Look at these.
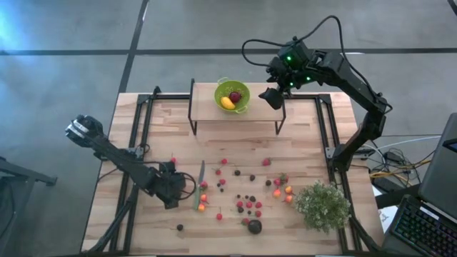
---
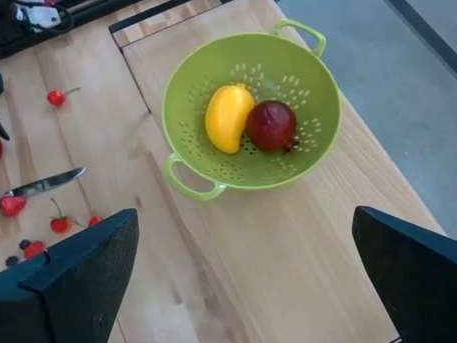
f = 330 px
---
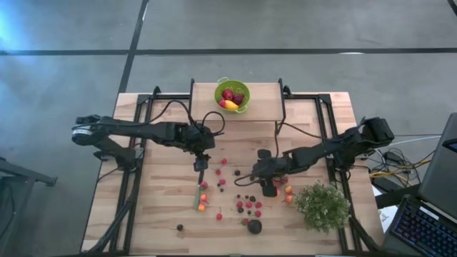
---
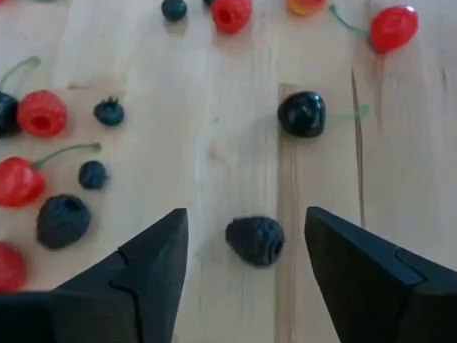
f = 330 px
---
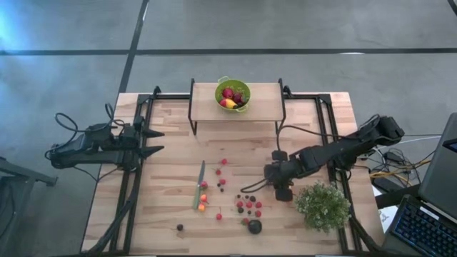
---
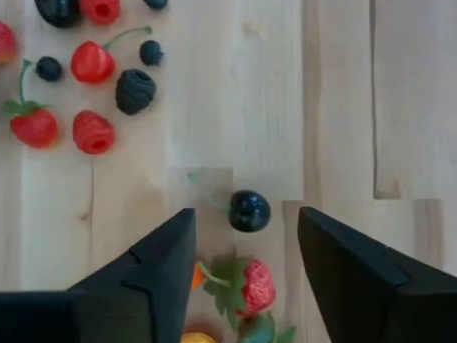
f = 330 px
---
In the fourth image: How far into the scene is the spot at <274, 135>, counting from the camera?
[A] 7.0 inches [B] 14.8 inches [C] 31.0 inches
A
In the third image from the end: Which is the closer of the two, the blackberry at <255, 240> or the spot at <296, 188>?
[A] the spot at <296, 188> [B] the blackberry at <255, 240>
B
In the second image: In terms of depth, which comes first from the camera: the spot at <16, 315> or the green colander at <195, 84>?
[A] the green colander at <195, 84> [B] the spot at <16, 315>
B
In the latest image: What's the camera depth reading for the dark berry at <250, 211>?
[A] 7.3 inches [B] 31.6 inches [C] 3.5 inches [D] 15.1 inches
A
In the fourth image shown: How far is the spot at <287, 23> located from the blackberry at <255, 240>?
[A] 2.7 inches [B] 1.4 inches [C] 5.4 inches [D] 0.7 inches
C
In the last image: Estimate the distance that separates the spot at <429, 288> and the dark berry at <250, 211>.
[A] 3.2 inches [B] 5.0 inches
B
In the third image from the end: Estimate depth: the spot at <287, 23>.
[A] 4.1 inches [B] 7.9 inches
B
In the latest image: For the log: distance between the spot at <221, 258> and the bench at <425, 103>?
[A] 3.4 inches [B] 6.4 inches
B
